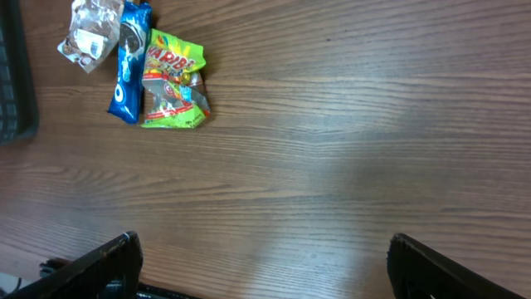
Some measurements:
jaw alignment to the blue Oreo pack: 20.3 cm to the left, 7.5 cm up
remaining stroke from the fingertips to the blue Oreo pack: 39.1 cm
